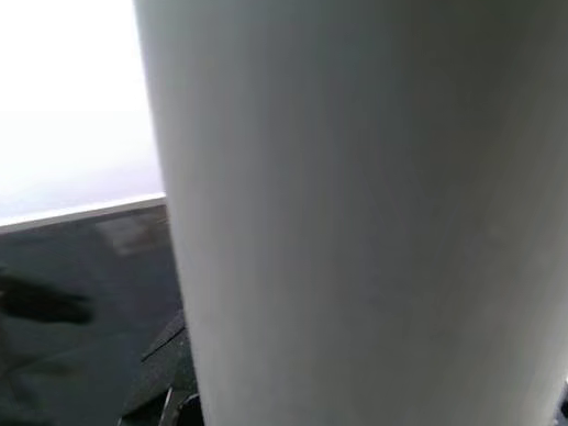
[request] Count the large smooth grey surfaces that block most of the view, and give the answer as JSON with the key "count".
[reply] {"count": 1}
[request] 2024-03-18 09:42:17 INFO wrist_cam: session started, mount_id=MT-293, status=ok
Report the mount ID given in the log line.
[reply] MT-293
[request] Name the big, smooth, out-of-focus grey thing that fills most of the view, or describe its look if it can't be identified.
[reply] A smooth grey surface, object unclear
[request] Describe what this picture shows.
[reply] A large, smooth grey surface very close to the camera blocks most of the view, with a bright white area at the upper left and a dark, blurry surface with some black parts below it.
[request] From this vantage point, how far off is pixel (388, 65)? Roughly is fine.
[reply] 0.04 m.
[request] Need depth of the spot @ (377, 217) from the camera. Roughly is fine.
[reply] 0.04 m.
